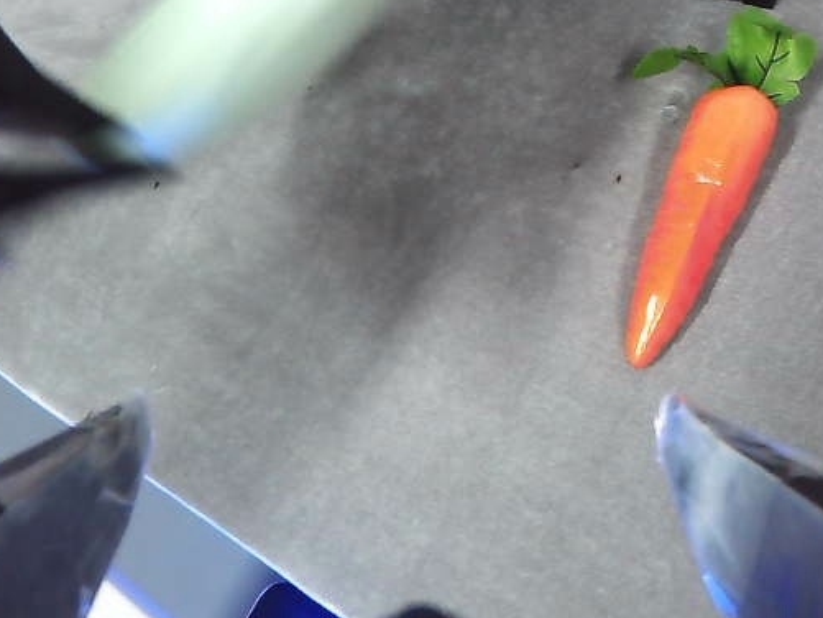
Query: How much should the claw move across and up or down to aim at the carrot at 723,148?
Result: Roughly 5.6 inches to the right and 0.1 inches up.
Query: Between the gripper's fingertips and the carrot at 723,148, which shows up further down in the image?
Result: In the image, the gripper's fingertips appear further down.
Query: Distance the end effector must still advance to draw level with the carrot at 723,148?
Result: 8.7 inches forward.
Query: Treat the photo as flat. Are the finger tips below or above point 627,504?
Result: The finger tips appear above point 627,504 in the photo.
